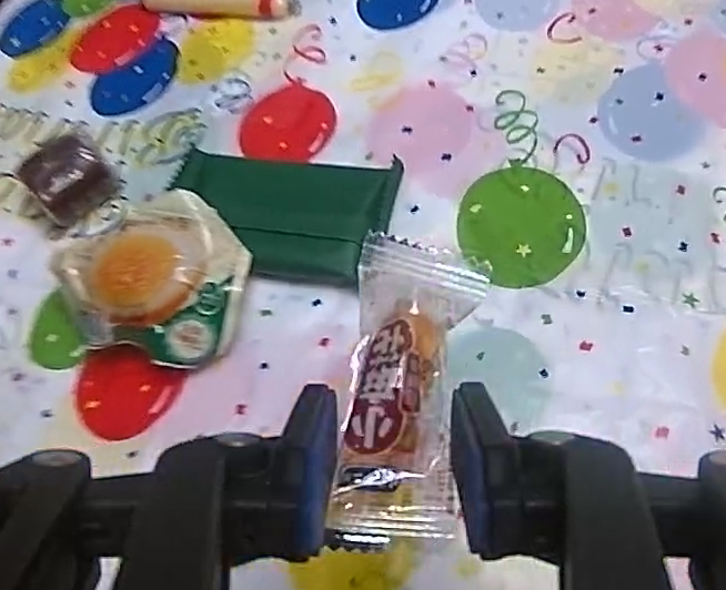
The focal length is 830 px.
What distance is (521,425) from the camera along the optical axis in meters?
0.244

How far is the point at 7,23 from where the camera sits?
401mm

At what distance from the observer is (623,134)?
11.73 inches

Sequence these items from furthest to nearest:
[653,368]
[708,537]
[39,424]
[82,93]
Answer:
1. [82,93]
2. [39,424]
3. [653,368]
4. [708,537]

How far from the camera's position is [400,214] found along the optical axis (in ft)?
0.963

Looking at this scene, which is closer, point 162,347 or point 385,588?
point 385,588

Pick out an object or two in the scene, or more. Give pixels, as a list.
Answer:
- clear-wrapped orange snack (396, 375)

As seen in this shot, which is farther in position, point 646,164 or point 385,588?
point 646,164

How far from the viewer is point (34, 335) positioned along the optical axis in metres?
0.291

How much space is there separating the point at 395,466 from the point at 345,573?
10.9 cm

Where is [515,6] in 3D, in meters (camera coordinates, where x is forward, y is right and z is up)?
(0.348, 0.068, 0.128)

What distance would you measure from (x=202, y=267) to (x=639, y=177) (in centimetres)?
15.6

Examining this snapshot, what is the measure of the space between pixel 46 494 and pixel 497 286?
205 millimetres

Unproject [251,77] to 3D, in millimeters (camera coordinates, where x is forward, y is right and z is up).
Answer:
(347, -49, 93)

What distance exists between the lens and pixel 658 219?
27.5 centimetres

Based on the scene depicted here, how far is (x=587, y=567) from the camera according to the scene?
7.0cm

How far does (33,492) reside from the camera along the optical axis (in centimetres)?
8.4

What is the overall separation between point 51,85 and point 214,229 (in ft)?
0.518
